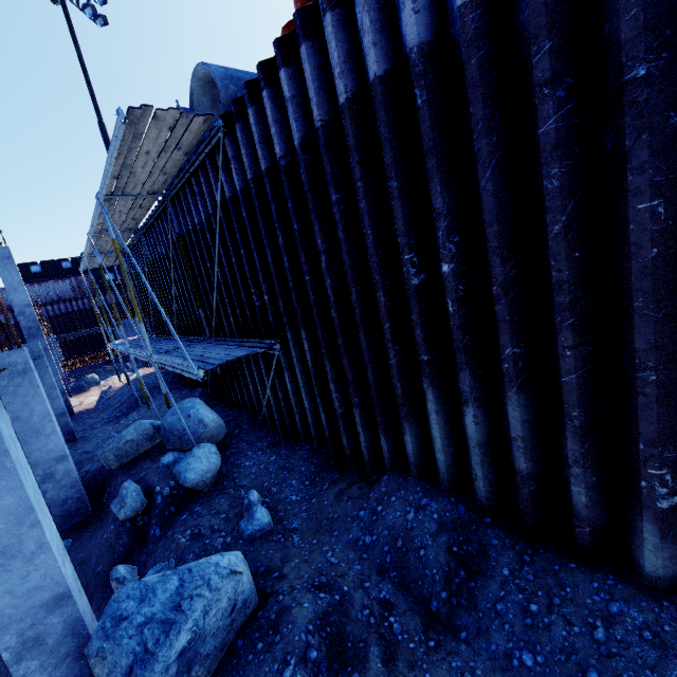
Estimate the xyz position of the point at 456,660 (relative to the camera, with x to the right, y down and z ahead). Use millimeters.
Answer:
(1071, 2925, 3074)

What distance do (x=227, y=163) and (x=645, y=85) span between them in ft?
20.1

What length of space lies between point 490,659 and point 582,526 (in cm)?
144

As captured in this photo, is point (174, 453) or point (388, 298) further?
point (174, 453)

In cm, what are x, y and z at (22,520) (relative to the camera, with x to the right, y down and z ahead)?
(-307, 178, 329)

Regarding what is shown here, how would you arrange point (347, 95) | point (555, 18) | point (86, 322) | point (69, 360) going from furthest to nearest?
1. point (86, 322)
2. point (69, 360)
3. point (347, 95)
4. point (555, 18)

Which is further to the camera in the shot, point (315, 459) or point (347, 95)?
point (315, 459)

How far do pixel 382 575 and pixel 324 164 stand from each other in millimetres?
5069

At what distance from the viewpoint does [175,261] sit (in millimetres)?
10500

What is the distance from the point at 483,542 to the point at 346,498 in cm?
203

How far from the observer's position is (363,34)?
342 centimetres

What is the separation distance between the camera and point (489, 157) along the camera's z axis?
113 inches

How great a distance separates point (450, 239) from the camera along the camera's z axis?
338cm

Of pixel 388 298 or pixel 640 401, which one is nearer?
pixel 640 401

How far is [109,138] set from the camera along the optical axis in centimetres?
1565

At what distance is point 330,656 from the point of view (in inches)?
129

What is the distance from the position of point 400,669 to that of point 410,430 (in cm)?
237

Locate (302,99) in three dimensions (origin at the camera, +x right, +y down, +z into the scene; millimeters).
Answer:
(-483, -3160, 4484)

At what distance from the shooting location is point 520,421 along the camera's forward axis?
3.35m

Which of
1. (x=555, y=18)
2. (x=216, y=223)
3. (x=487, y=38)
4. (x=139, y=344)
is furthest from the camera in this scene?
(x=139, y=344)

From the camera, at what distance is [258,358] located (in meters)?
7.94

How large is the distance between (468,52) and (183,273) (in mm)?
9388

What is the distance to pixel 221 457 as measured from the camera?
789 cm
